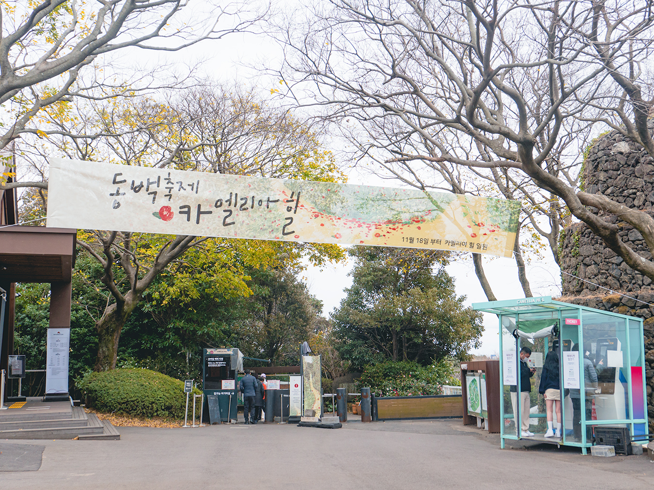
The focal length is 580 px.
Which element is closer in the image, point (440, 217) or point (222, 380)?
point (440, 217)

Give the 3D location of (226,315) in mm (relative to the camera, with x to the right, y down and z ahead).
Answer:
(-4382, 3062, 25366)

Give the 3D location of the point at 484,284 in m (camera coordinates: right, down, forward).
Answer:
(4.57, 1.15, 17.01)

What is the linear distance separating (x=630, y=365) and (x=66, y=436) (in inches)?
445

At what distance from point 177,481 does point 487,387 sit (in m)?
8.90

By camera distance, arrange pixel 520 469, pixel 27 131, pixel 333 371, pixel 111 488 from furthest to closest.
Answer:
1. pixel 333 371
2. pixel 27 131
3. pixel 520 469
4. pixel 111 488

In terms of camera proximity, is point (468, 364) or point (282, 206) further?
point (468, 364)

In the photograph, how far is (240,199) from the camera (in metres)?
8.77

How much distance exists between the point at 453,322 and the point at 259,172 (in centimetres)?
1201

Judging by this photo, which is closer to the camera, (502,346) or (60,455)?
(60,455)

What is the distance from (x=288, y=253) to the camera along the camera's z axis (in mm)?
23794

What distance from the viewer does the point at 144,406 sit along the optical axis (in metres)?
16.1

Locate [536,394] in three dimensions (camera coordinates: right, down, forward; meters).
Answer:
(4.10, 2.92, 11.43)

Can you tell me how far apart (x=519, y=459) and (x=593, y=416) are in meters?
1.88

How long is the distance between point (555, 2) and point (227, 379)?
1332 centimetres

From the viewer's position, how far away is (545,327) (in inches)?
446

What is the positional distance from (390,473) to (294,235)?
147 inches

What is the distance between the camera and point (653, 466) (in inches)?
346

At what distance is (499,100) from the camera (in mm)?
11922

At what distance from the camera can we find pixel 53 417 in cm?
1323

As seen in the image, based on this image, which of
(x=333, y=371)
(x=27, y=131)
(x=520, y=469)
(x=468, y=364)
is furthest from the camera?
(x=333, y=371)

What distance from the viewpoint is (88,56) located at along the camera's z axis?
10.2 meters

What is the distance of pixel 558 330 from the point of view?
10.9m
